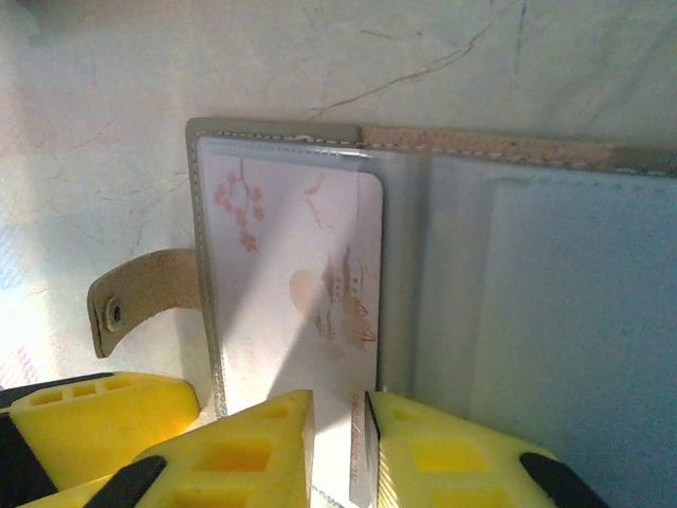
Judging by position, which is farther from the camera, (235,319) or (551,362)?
(235,319)

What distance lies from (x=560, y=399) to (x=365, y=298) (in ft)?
0.14

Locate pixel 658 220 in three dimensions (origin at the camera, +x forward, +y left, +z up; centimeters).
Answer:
(5.8, -4.6, 0.5)

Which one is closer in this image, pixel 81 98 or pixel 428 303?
pixel 428 303

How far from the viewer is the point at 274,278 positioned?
0.12m

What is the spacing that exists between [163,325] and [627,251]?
15.8 centimetres

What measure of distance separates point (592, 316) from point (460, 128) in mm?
38

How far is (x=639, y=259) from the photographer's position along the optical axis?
61mm

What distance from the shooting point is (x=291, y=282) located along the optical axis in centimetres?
11.1

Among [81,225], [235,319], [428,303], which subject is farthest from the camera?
[81,225]

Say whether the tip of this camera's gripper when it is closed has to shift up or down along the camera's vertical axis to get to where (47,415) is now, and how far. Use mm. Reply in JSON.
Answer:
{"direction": "down", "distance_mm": 20}

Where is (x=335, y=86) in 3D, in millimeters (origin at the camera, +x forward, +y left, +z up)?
(85, 0, 35)

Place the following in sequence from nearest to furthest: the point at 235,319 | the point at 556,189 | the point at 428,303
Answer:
the point at 556,189 < the point at 428,303 < the point at 235,319

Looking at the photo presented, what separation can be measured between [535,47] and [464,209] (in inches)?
1.08

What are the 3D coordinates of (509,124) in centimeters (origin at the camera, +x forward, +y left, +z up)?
(6.7, -2.8, 2.1)

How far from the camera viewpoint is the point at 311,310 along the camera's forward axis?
0.11 m

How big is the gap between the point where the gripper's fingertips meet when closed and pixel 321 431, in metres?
0.03

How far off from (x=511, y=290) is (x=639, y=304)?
0.061 ft

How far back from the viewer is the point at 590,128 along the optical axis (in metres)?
0.06

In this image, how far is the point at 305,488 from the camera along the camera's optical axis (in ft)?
0.25

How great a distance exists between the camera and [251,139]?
10.5cm

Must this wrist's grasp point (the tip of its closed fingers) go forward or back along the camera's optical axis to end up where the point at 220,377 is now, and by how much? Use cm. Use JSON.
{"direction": "forward", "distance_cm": 5.7}

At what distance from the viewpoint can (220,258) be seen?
0.13 metres

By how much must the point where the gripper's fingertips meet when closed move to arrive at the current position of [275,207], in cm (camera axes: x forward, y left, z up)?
(1.4, 1.6, 4.7)

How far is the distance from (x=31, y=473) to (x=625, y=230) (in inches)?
7.26

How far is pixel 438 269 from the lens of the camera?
0.08 m
